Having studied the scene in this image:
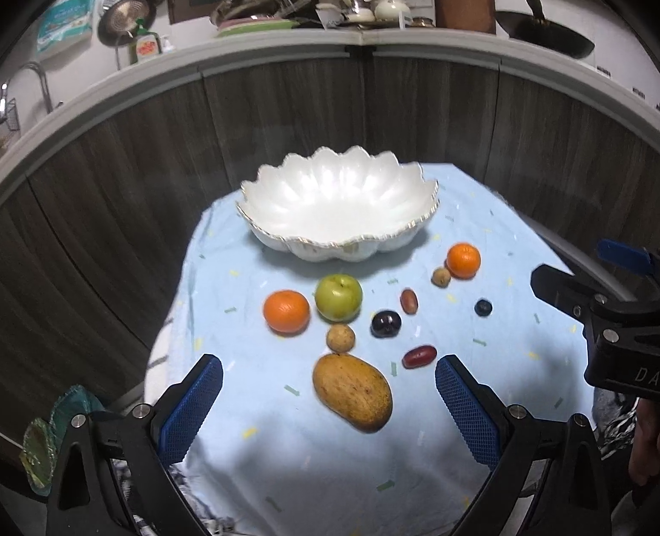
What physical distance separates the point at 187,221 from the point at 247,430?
18.42 inches

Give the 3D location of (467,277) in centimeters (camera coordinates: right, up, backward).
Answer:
(16.7, -1.0, -28.7)

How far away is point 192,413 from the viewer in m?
0.075

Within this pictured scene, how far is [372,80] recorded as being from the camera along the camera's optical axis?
1.907 ft

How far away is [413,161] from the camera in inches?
25.49

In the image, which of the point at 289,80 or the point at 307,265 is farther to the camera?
the point at 289,80

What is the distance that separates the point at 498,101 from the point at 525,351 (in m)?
0.485

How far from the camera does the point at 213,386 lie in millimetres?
94

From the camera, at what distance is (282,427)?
0.614 feet

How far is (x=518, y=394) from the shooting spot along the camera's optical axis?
0.585ft

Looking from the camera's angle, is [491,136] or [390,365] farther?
[491,136]

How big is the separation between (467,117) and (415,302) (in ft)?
1.554

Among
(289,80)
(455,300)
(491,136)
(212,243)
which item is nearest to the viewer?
(455,300)

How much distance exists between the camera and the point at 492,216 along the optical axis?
15.10 inches

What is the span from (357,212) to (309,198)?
90 mm

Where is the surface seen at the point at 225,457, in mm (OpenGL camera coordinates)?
(-88, -157, -165)

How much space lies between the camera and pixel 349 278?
0.258 metres
